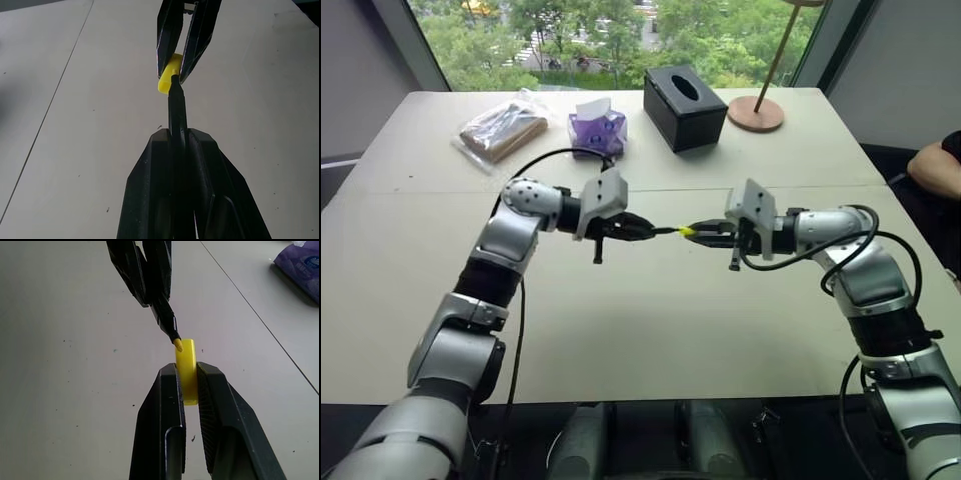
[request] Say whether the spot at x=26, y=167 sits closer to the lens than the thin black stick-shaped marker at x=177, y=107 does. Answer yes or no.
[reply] No
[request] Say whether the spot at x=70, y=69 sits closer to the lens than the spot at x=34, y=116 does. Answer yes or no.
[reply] No
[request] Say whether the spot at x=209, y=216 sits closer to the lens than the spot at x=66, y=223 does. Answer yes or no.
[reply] Yes
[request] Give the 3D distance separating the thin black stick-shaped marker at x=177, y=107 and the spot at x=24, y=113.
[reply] 263 millimetres
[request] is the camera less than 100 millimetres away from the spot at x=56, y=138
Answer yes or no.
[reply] No
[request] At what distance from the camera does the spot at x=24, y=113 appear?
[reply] 274 millimetres
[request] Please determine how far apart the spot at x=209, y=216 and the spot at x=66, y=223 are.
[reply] 167 millimetres
